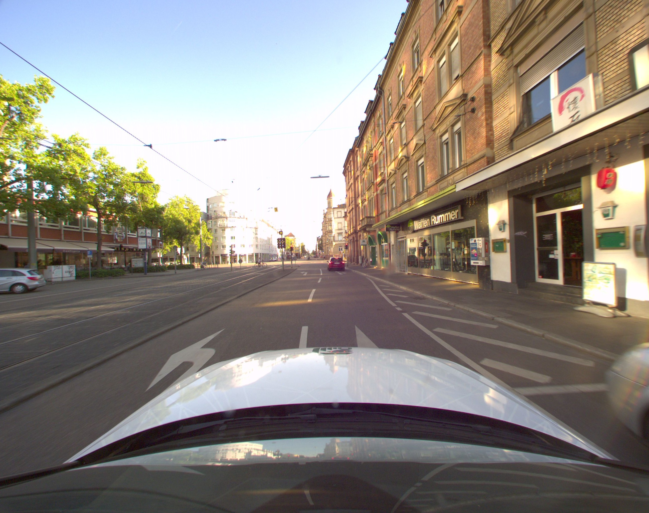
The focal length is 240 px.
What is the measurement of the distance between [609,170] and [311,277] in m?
14.8

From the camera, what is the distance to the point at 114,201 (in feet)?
82.5

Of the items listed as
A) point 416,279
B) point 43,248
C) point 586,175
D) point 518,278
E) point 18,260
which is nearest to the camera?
point 586,175

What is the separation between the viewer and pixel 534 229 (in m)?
7.91

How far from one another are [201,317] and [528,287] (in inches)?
389

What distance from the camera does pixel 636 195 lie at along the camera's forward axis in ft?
16.3

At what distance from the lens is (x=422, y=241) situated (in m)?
18.1

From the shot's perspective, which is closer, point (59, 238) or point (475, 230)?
point (475, 230)

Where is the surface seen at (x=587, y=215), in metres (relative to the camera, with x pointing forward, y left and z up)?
(5.82, -6.18, 0.93)

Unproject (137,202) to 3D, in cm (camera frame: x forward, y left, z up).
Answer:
(3322, 2615, 715)

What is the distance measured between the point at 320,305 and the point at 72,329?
5935mm

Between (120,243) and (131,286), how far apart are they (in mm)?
24468

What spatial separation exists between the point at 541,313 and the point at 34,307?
15.6 metres

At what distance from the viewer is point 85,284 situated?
20274 mm

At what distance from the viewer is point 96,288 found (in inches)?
679

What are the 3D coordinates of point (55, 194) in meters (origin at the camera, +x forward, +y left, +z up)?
(18.27, 20.60, 4.52)

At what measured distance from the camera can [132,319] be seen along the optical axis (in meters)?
6.12

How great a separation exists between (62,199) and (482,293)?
28.7 m

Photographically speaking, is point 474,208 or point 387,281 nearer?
point 474,208

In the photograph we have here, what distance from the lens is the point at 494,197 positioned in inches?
342

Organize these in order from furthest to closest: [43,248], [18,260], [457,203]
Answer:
1. [18,260]
2. [43,248]
3. [457,203]

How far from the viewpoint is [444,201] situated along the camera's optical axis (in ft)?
34.7
